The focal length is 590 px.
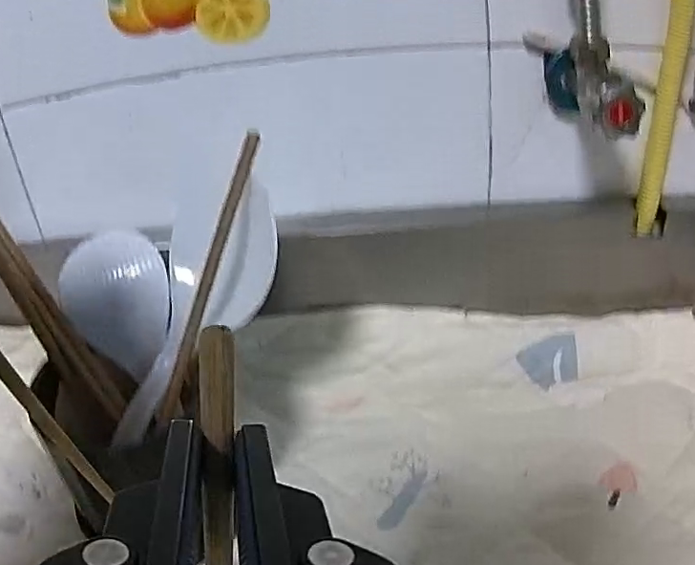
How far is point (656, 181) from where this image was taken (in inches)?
14.66

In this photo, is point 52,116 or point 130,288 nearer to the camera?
point 130,288

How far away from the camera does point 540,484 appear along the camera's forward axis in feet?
1.10

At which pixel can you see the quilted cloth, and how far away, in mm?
[542, 482], 336 mm

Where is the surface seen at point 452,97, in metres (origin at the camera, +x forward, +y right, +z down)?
(0.358, 0.070, -0.116)

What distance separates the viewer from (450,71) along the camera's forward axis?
1.143 ft

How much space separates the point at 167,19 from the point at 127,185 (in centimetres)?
12.3

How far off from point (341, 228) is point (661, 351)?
256mm

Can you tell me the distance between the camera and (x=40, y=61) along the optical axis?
326mm

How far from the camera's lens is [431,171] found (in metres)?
0.39

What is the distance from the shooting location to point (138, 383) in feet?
1.04

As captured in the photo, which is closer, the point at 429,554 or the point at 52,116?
the point at 429,554

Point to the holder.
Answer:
(90, 443)

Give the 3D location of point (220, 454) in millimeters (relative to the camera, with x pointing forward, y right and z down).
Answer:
(117, -26, 36)

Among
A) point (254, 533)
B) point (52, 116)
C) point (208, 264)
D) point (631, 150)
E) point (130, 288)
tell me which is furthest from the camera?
point (631, 150)

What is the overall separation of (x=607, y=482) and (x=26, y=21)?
18.57 inches

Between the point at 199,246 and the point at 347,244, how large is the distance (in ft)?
0.39

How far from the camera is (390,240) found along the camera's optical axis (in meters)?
0.39

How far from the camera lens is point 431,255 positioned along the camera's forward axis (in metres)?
0.39
